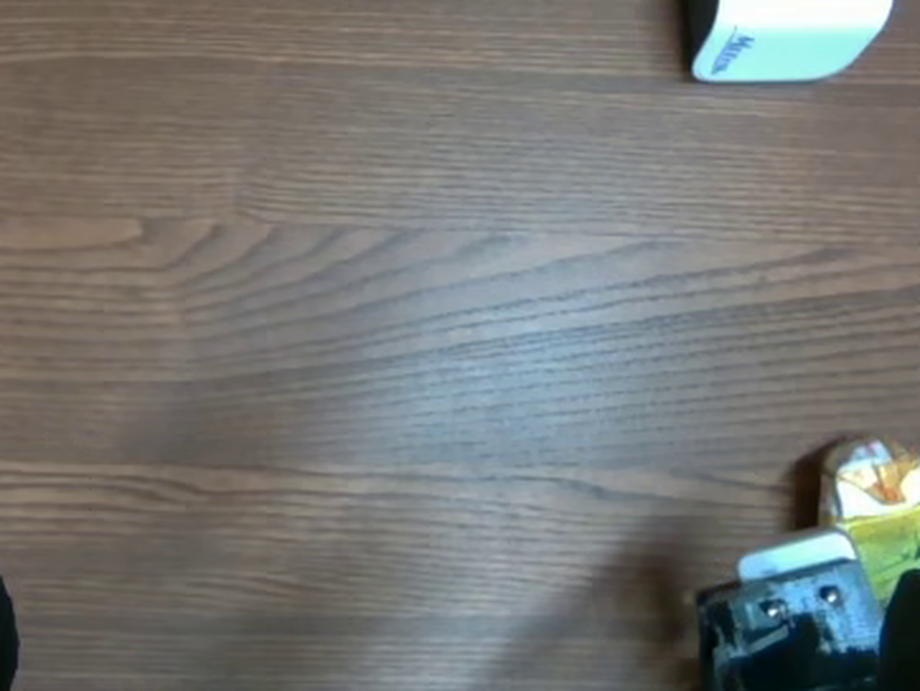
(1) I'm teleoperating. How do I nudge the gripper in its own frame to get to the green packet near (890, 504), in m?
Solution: 0.216 m to the right / 0.174 m down / 0.241 m forward.
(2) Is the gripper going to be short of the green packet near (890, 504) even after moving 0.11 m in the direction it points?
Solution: Yes.
